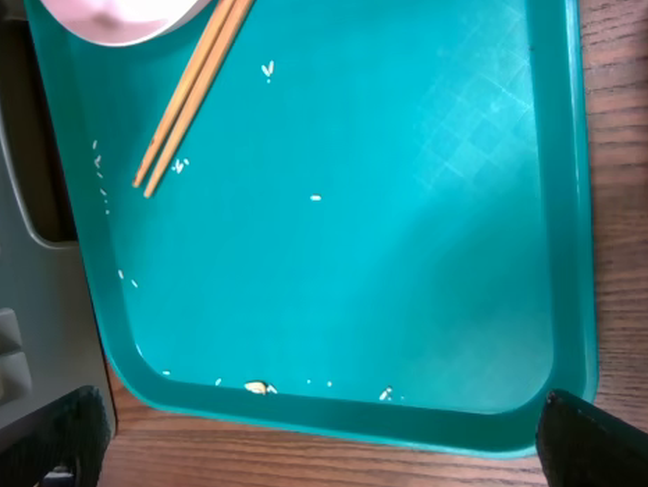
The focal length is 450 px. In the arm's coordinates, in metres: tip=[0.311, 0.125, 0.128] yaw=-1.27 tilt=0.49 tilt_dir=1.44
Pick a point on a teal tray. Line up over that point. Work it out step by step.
Teal tray: pixel (405, 284)
Going straight down, the gripper lands at: (444, 264)
Offset right in the image: about -0.019 m
Offset up in the image: about -0.013 m
Image right, in the arm's axes = (cos(yaw), sin(yaw)) = (cos(-1.27), sin(-1.27)) = (0.296, -0.955)
Image up, in the arm's axes = (-sin(yaw), cos(yaw)) = (0.955, 0.296)
Move = offset right * image right + offset up * image up = -0.019 * (0.296, -0.955) + (-0.013) * (0.955, 0.296) = (-0.018, 0.014) m
Goal = tip + move = (0.311, 0.125) + (-0.018, 0.014) = (0.293, 0.139) m
Length of the move = sqrt((-0.018)^2 + 0.014^2) = 0.023 m
Lined up already (within 0.02 m)? 0.023 >= 0.02, so no
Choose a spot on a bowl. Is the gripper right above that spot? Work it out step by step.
Bowl: pixel (111, 21)
Going straight down, the gripper lands at: (444, 264)
Offset right in the image: about -0.194 m
Offset up in the image: about 0.123 m
Image right, in the arm's axes = (cos(yaw), sin(yaw)) = (cos(-1.27), sin(-1.27)) = (0.296, -0.955)
Image up, in the arm's axes = (-sin(yaw), cos(yaw)) = (0.955, 0.296)
Move = offset right * image right + offset up * image up = -0.194 * (0.296, -0.955) + 0.123 * (0.955, 0.296) = (0.060, 0.222) m
Goal = tip + move = (0.311, 0.125) + (0.060, 0.222) = (0.371, 0.347) m
Length of the move = sqrt(0.060^2 + 0.222^2) = 0.230 m
Lined up (within 0.02 m)? 0.230 >= 0.02, so no
